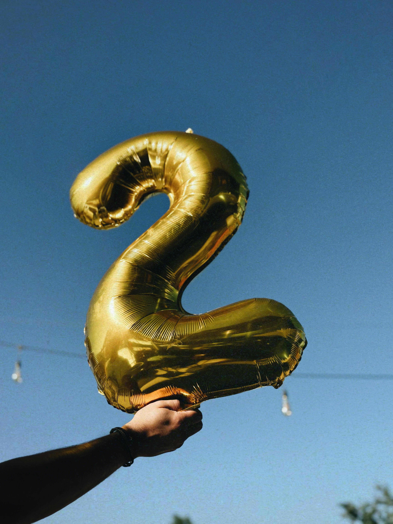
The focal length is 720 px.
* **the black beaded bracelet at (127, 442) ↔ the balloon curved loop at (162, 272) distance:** 31 cm
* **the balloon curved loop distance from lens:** 123 cm
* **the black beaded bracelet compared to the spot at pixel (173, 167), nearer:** the black beaded bracelet
